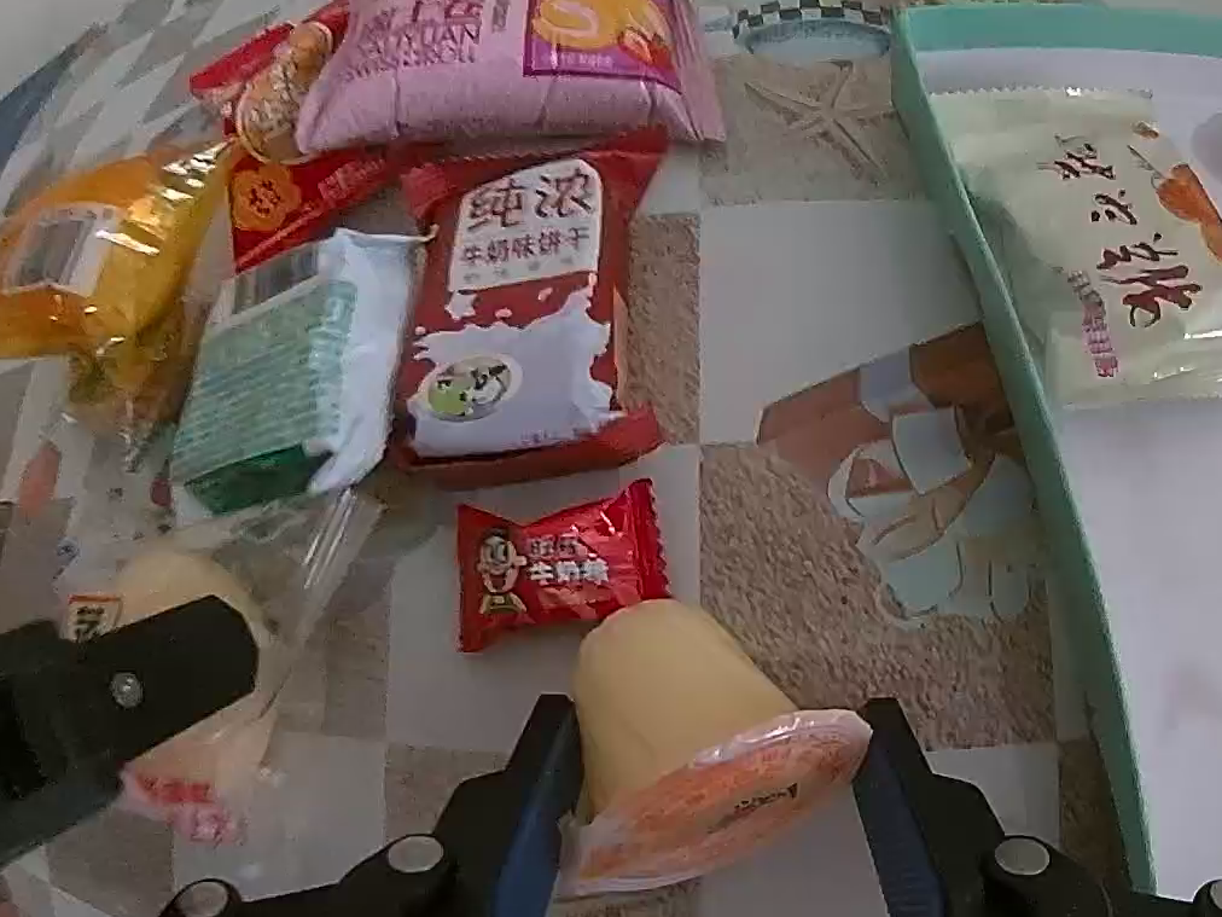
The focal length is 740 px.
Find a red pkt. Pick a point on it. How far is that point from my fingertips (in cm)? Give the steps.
Where the fingertips would meet: at (714, 722), depth ≈ 12.9 cm
Red pkt: at (577, 563), depth ≈ 13.0 cm
Forward = object depth - fingertip depth = 13.0 - 12.9 = 0.1 cm
Right of the fingertips ≈ -2.4 cm
Down from the fingertips ≈ -2.8 cm
Total distance = sqrt(forward^2 + right^2 + down^2) = sqrt(0.1^2 + (-2.4)^2 + (-2.8)^2) = 3.7 cm
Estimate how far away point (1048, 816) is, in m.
0.117
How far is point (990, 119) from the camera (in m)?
0.142
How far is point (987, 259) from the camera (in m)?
0.119
